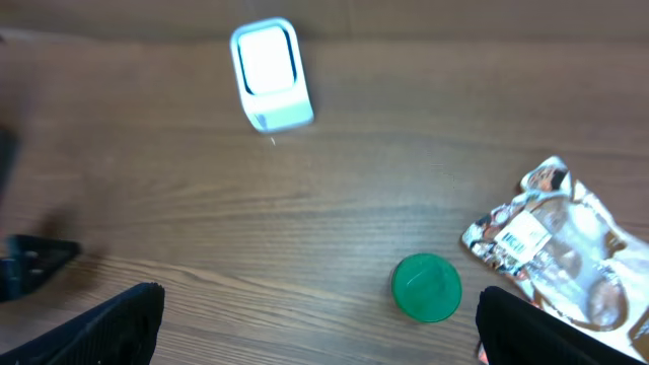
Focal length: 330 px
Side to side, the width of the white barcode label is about 5 cm.
